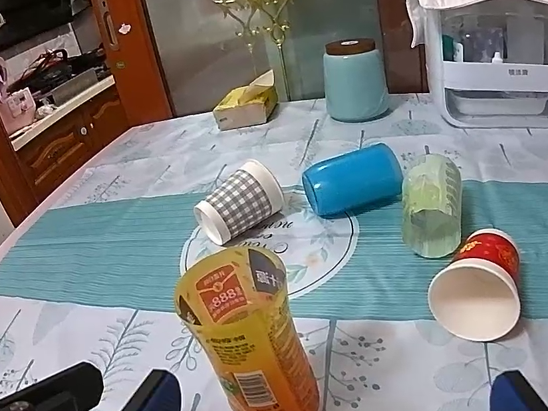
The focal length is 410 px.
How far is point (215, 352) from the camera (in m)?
0.206
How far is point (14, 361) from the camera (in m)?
0.348
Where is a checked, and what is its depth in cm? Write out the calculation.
Position in the image: (239, 200)
Edge pixels: (221, 181), (255, 227)
Size in the image = sqrt((255 - 221)^2 + (227 - 181)^2) = 57 px
Physical size: about 6.4 cm
Depth = focal length * physical size / size in the image = 410 * 6.4 / 57 = 46.0 cm
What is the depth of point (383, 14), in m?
0.743
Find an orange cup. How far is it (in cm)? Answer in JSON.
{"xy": [248, 340], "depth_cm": 20.2}
